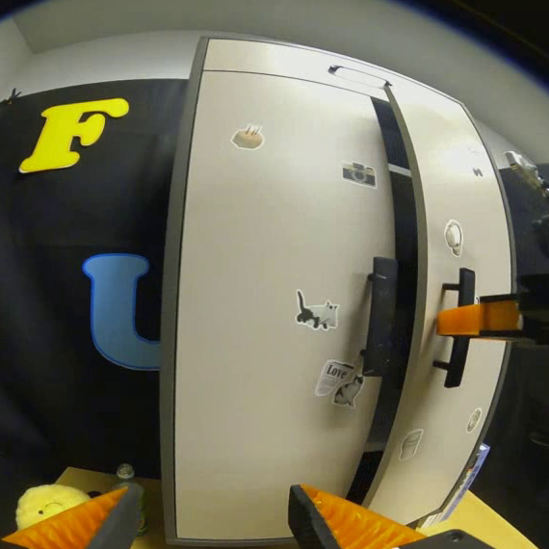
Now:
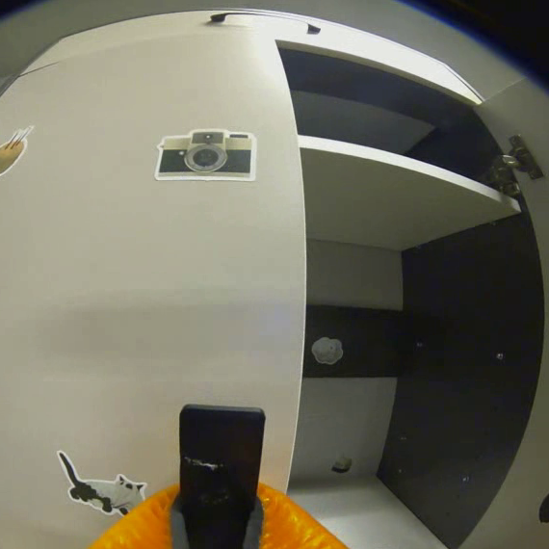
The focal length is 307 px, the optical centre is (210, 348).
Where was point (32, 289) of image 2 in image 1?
[290, 214]
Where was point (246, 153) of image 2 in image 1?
[372, 177]
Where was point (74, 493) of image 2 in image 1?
[301, 317]
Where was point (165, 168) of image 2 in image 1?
[343, 176]
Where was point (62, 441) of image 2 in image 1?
[301, 286]
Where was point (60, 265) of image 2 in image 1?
[305, 207]
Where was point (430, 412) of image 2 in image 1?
hidden
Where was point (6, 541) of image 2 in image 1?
[214, 386]
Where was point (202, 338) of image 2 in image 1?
[364, 244]
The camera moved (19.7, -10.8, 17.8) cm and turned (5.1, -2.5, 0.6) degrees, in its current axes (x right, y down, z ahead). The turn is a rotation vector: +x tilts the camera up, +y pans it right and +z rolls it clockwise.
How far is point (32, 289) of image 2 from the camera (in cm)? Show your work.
Same point in image 1: (290, 214)
Lens distortion: too large to triangulate
Estimated depth ≈ 14.1 cm
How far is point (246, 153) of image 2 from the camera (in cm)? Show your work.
Same point in image 1: (372, 177)
Lens distortion: too large to triangulate
Estimated depth ≈ 12.7 cm
